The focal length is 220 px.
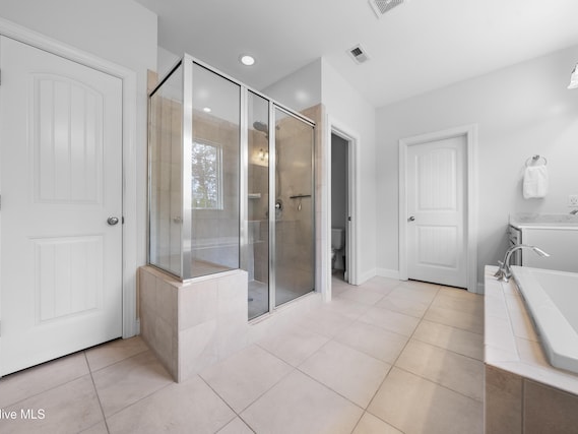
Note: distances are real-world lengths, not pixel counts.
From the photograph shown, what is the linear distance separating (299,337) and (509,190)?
111 inches

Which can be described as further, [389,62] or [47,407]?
[389,62]

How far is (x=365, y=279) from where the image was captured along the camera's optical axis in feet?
10.5

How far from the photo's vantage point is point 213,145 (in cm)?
163

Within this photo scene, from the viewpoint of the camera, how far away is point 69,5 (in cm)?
138

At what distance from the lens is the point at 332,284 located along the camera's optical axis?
10.2 feet

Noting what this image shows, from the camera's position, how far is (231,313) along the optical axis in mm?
1499

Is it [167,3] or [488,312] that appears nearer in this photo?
[488,312]

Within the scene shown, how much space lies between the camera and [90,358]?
4.58ft

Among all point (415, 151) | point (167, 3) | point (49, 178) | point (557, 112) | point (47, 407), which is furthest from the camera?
point (415, 151)

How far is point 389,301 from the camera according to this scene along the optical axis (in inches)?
98.2

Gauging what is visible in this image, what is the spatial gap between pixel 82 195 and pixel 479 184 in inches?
153

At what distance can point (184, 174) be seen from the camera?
1388mm

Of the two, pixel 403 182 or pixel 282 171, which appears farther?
pixel 403 182

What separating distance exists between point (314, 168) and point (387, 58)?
1.38 m

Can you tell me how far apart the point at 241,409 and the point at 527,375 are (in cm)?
112

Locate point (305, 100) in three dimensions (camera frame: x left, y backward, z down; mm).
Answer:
(-166, -2535, -1313)

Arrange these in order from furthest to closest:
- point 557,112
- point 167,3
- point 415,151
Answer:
point 415,151 > point 557,112 > point 167,3

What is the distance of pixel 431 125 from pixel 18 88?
3945 millimetres

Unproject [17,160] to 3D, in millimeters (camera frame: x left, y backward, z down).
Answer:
(1579, -1211, -330)

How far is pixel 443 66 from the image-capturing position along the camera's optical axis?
2.61m

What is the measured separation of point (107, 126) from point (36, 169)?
1.64 feet

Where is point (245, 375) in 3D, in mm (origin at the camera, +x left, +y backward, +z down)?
(265, -1307, 932)
